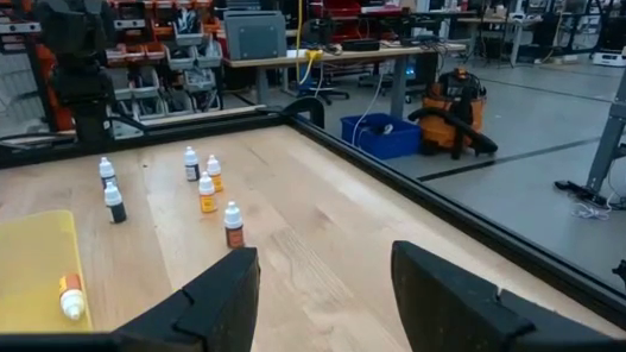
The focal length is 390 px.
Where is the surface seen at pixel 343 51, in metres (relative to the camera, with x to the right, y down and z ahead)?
(0.188, -0.775, 2.449)

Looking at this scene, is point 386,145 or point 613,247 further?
point 386,145

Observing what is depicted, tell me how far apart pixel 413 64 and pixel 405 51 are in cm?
98.7

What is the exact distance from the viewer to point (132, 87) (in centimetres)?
206.6

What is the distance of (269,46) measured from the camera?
216.4 cm

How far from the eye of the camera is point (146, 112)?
2.136m

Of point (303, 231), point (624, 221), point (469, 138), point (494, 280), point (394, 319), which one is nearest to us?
point (394, 319)

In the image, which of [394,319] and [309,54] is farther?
[309,54]

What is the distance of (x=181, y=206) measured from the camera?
0.469 m

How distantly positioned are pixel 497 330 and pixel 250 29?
2.223 meters

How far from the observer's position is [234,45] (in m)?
2.097

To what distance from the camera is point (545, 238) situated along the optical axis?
1773 mm

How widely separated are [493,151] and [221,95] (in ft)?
5.977

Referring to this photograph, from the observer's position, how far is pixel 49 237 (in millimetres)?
338

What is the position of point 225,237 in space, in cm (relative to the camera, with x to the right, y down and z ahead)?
(-9.3, 6.4, 39.9)

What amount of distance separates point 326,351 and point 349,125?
2.552m

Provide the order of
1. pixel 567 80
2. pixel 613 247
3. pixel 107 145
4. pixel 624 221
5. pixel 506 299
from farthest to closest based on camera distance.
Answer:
pixel 567 80, pixel 624 221, pixel 613 247, pixel 107 145, pixel 506 299

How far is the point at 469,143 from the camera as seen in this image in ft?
8.793

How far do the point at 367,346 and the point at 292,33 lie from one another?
2.496 meters

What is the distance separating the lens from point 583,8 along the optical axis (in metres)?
4.558

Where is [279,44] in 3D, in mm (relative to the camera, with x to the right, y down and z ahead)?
(-190, -736, 2177)

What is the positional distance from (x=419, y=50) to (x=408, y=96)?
94.3 cm

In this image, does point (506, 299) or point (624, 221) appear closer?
point (506, 299)
